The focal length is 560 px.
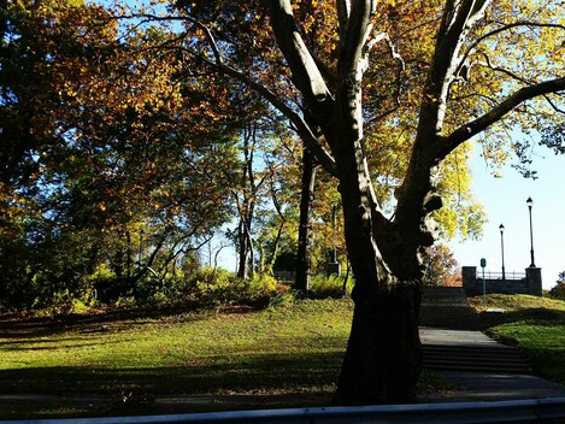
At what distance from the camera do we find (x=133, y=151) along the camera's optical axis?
87.6 feet

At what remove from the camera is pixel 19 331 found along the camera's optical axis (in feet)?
81.6

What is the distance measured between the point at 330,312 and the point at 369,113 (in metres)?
9.23

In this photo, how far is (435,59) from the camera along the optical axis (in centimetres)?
1024

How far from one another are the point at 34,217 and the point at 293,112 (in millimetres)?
22326

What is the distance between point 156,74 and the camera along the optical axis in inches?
504

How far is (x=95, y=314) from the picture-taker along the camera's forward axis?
89.7 feet

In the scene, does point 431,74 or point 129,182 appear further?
point 129,182

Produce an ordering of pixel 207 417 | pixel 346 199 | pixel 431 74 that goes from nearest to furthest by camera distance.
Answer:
pixel 207 417 < pixel 346 199 < pixel 431 74

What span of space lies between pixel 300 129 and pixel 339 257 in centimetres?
4334

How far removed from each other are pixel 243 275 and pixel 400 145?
12.8 m

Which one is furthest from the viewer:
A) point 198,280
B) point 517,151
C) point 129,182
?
point 198,280

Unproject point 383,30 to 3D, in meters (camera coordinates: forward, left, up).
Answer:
(14.16, -2.60, 4.65)

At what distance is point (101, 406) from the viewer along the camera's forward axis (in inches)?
391

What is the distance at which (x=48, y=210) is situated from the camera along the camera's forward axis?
29.6 metres

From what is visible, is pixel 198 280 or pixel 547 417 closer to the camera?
pixel 547 417

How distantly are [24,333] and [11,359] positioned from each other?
697 centimetres

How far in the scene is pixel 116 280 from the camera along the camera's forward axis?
31.8 meters

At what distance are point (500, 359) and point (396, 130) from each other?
11.9m

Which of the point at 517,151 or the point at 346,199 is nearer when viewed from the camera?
the point at 346,199

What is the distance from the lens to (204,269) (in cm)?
3360

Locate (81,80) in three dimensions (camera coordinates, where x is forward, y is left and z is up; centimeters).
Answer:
(1148, 410, 269)

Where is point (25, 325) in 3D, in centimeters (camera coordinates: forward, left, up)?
(2636, 1196, -531)
